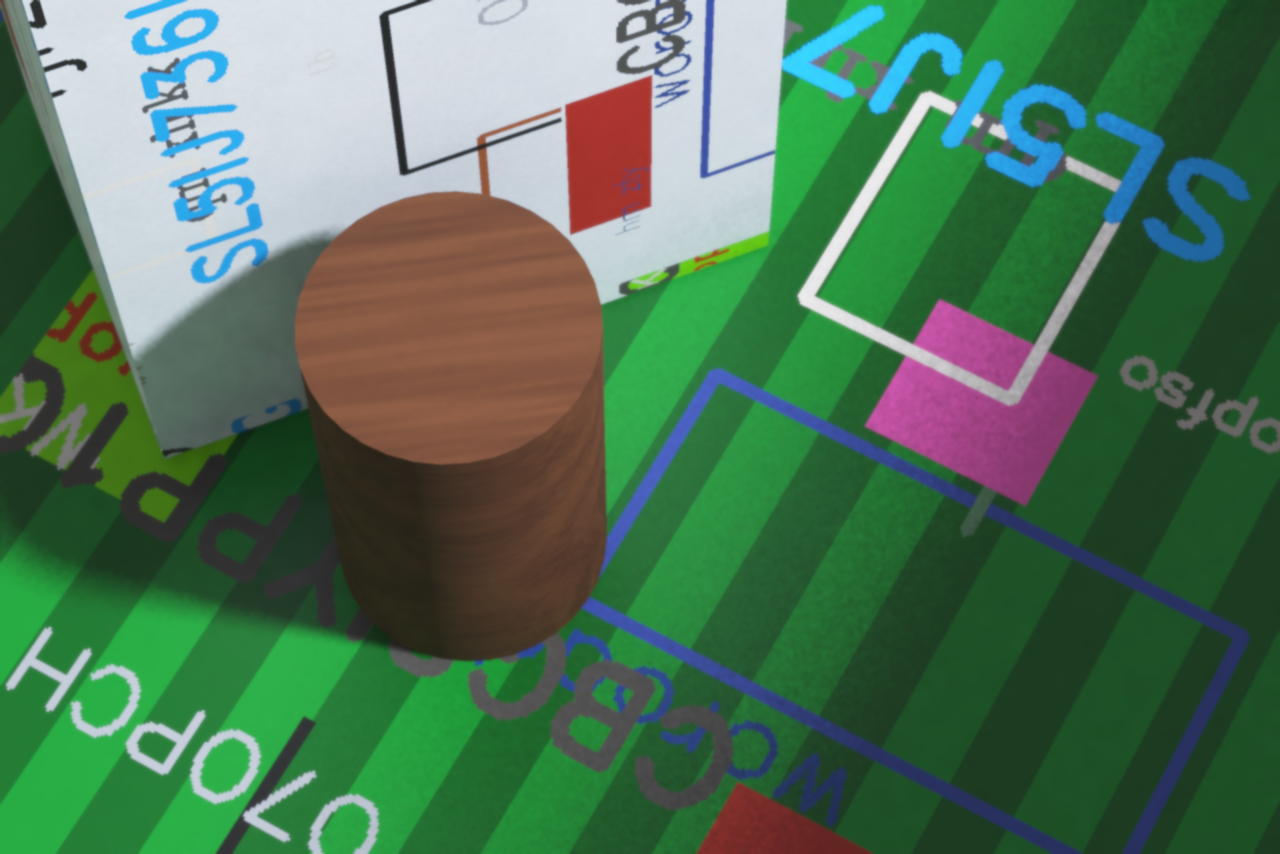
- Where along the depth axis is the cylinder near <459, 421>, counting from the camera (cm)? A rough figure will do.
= 41
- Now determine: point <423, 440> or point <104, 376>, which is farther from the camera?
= point <104, 376>
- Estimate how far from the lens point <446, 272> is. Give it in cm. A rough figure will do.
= 42
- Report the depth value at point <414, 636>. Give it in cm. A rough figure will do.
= 46
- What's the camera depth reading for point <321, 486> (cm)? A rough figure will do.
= 48
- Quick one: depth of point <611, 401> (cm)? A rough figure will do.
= 48
